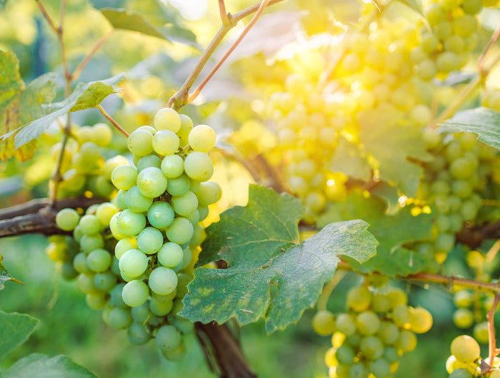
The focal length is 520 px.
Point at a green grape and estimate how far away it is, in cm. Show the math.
Position in the image: (184, 129)
Edges: (182, 146), (186, 115)
Apparent size = sqrt((186 - 182)^2 + (146 - 115)^2) = 31 px
Physical size: about 1.6 cm
Distance = focal length * physical size / apparent size = 520 * 1.6 / 31 = 26.8 cm
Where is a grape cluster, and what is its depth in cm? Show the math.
Position in the image: (146, 232)
Edges: (129, 339), (176, 113)
Apparent size = sqrt((176 - 129)^2 + (339 - 113)^2) = 231 px
Physical size: about 11.4 cm
Distance = focal length * physical size / apparent size = 520 * 11.4 / 231 = 25.7 cm
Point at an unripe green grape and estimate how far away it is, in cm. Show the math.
Position in the image: (151, 182)
Edges: (143, 169), (159, 195)
Apparent size = sqrt((159 - 143)^2 + (195 - 169)^2) = 31 px
Physical size: about 1.4 cm
Distance = focal length * physical size / apparent size = 520 * 1.4 / 31 = 23.5 cm
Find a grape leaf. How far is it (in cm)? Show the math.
Position in the image: (268, 262)
Edges: (184, 298), (367, 224)
Apparent size = sqrt((367 - 184)^2 + (298 - 224)^2) = 197 px
Physical size: about 10.0 cm
Distance = focal length * physical size / apparent size = 520 * 10.0 / 197 = 26.4 cm
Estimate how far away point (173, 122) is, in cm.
25.0
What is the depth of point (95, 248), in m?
0.299
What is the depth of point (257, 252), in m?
0.289
